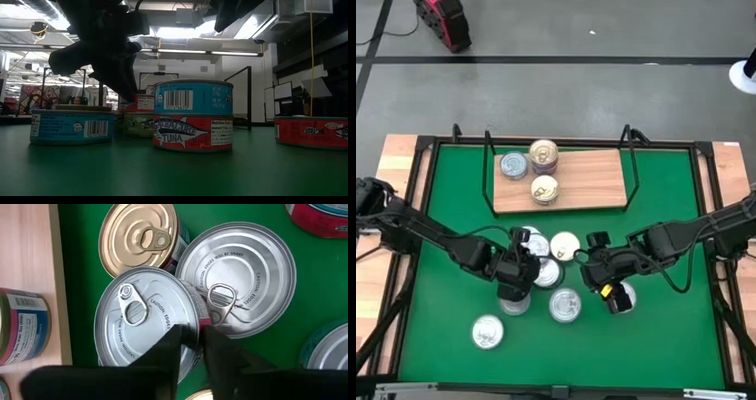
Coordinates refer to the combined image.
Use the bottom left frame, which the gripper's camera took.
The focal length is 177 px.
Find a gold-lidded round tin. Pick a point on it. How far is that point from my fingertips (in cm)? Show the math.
Where the fingertips would meet: at (192, 334), depth ≈ 11.0 cm
Gold-lidded round tin: at (139, 237), depth ≈ 15.8 cm
Forward = object depth - fingertip depth = 15.8 - 11.0 = 4.8 cm
Right of the fingertips ≈ -4.3 cm
Down from the fingertips ≈ -7.9 cm
Total distance = √(forward² + right² + down²) = √(4.8² + (-4.3)² + (-7.9)²) = 10.2 cm
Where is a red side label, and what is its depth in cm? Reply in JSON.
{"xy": [205, 322], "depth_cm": 10.7}
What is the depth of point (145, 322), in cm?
11.7
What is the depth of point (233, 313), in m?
0.128
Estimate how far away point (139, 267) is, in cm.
12.2
